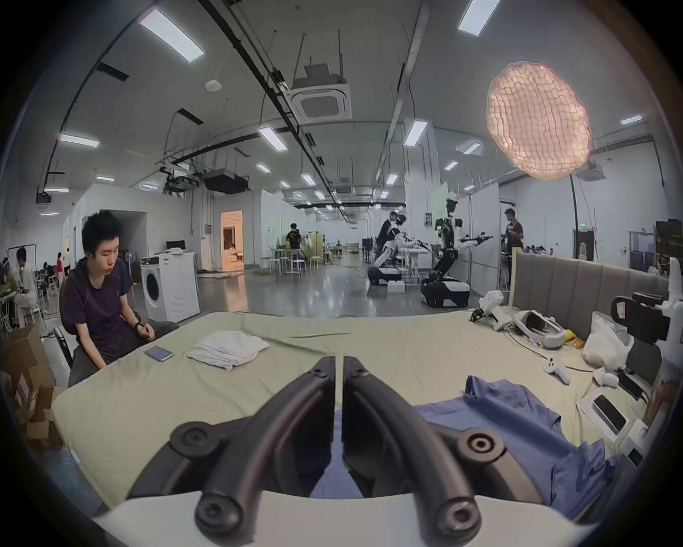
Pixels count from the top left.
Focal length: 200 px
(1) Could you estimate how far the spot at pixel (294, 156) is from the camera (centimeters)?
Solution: about 615.8 cm
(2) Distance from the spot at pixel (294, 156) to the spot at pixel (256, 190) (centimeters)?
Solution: about 178.7 cm
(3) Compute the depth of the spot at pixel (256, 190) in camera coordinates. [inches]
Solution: about 250.3 in
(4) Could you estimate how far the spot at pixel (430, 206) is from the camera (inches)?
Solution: about 213.4 in
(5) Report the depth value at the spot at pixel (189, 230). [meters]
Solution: about 5.735 m
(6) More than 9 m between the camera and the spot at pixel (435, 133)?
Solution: nope
